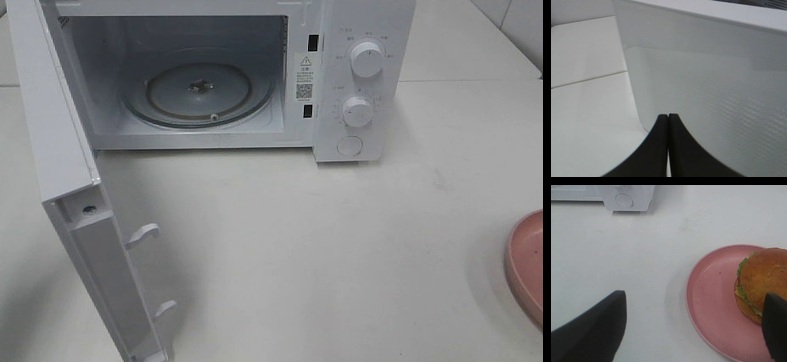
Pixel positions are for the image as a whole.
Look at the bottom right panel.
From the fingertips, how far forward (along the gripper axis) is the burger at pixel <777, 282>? That'd be 6.2 inches.
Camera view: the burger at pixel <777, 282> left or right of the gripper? Right, judging by the image.
